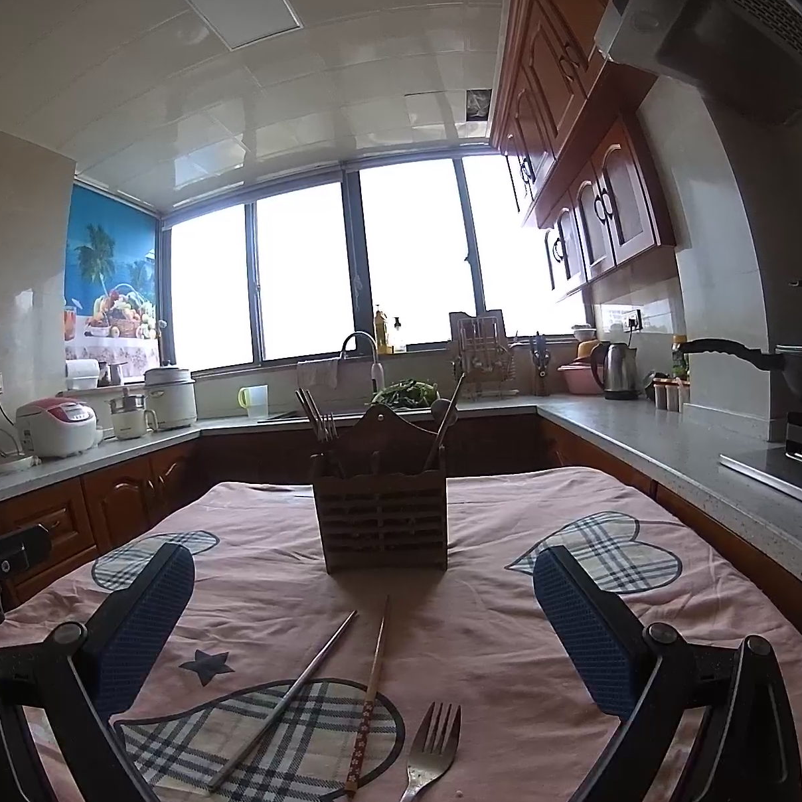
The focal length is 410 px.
**From the camera's view, which side of the metal fork at (429, 755) faces away from the metal chopstick at (287, 697), left or right, so a sideways reach there won't hit the metal chopstick at (287, 697)?**
Right

**If a wiper moved rightward across the whole photo, which would it pass later, the metal chopstick at (287, 697) or the metal fork at (429, 755)?**
The metal fork

